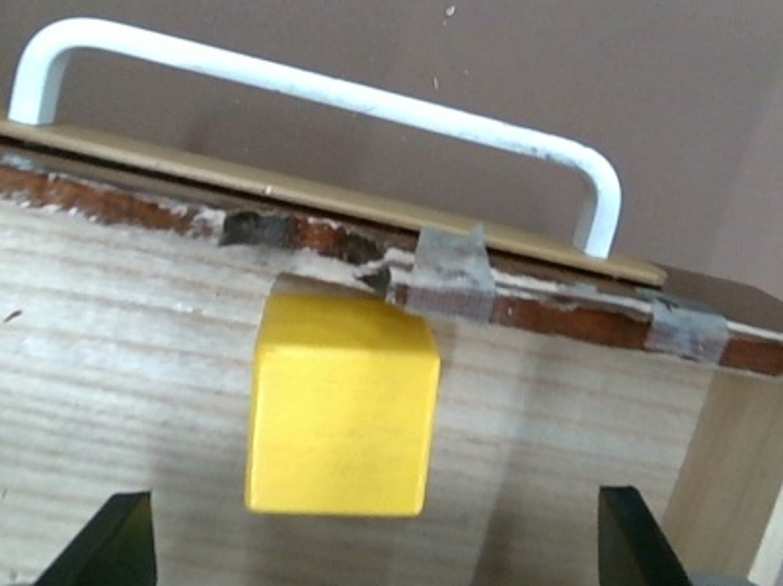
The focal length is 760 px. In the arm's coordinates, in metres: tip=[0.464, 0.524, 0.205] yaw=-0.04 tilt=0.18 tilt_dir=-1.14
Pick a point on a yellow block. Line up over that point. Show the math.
Yellow block: at (347, 370)
Spot straight below the gripper: (373, 416)
Offset right in the picture ≈ -0.007 m
Offset up in the picture ≈ 0.014 m
Picture right, in the arm's axes = (cos(yaw), sin(yaw)) = (cos(-0.04), sin(-0.04)) = (0.999, -0.040)
Picture up, in the arm's axes = (-sin(yaw), cos(yaw)) = (0.040, 0.999)
Move = offset right × picture right + offset up × picture up = -0.007 × (0.999, -0.040) + 0.014 × (0.040, 0.999) = (-0.006, 0.014) m
New position = tip + move = (0.464, 0.524) + (-0.006, 0.014) = (0.458, 0.538) m
Distance to move = √((-0.006)² + 0.014²) = 0.015 m
Lined up before moving (within 0.02 m)? 0.015 < 0.02, so yes
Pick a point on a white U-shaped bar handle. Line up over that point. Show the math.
White U-shaped bar handle: at (43, 61)
Spot straight below the gripper: (373, 416)
Offset right in the picture ≈ -0.081 m
Offset up in the picture ≈ 0.093 m
Picture right, in the arm's axes = (cos(yaw), sin(yaw)) = (cos(-0.04), sin(-0.04)) = (0.999, -0.040)
Picture up, in the arm's axes = (-sin(yaw), cos(yaw)) = (0.040, 0.999)
Move = offset right × picture right + offset up × picture up = -0.081 × (0.999, -0.040) + 0.093 × (0.040, 0.999) = (-0.077, 0.096) m
New position = tip + move = (0.464, 0.524) + (-0.077, 0.096) = (0.387, 0.620) m
Distance to move = √((-0.077)² + 0.096²) = 0.123 m
Lined up before moving (within 0.02 m)? 0.123 ≥ 0.02, so no
